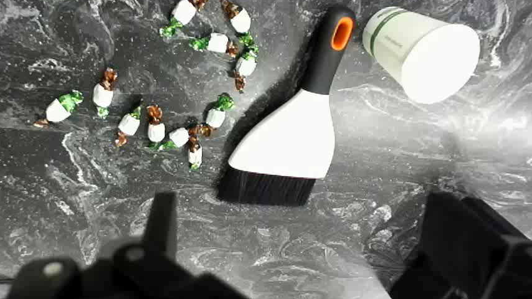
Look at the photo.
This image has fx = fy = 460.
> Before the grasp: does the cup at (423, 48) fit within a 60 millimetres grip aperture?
No.
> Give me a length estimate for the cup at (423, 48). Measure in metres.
0.123 metres or so.
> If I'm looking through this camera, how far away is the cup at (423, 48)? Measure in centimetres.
Somewhere near 46.1 centimetres.
